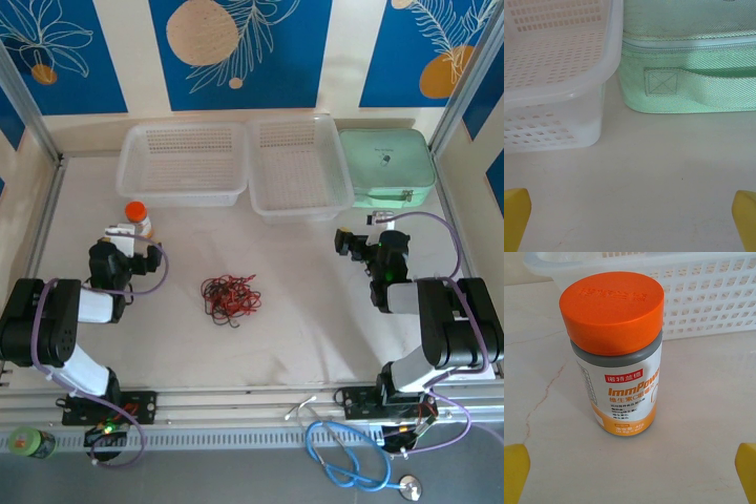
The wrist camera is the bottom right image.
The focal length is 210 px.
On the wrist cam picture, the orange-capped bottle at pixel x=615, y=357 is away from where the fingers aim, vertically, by 38 mm up.
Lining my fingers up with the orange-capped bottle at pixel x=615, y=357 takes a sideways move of 8 mm to the left.
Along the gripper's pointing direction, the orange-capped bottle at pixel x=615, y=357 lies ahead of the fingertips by 23 mm.
